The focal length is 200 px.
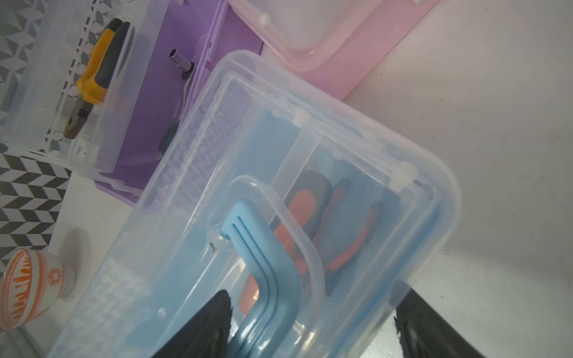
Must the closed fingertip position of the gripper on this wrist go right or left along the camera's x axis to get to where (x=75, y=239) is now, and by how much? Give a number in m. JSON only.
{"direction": "left", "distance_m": 0.421}

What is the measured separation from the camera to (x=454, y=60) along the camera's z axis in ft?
0.616

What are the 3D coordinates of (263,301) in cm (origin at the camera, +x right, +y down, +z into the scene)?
(-1.2, 4.8, 8.7)

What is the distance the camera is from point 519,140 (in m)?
0.161

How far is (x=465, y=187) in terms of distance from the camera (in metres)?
0.168

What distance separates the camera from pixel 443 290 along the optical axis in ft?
0.527

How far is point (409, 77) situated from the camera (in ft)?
0.655

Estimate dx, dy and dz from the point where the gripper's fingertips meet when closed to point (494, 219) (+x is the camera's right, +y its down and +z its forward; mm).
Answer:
(154, -25, 63)

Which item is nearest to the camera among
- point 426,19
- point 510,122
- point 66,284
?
point 510,122

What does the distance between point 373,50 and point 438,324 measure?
20.5 cm

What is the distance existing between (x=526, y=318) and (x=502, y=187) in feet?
0.287

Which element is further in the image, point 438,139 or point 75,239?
point 75,239

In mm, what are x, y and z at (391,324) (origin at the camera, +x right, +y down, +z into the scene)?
(83, 110, 168)

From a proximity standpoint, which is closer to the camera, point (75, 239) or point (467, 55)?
point (467, 55)

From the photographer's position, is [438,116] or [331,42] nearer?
[331,42]

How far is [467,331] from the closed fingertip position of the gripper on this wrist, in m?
0.149

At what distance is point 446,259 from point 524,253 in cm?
4.9

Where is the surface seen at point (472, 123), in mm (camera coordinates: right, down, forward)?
(157, -48, 174)

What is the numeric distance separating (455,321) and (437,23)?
9.92 inches

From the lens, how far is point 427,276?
0.542ft

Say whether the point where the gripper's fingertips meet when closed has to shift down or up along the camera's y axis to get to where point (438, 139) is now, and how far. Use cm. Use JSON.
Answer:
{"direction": "up", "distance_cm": 8.7}

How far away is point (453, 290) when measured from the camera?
0.519ft

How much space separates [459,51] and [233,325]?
276 mm

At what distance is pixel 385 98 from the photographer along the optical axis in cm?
20.4

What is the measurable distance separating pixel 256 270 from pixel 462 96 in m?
0.221

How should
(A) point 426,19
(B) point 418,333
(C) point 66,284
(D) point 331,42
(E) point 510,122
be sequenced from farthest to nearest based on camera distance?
(C) point 66,284
(A) point 426,19
(E) point 510,122
(D) point 331,42
(B) point 418,333

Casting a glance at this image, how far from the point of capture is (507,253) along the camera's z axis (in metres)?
0.151
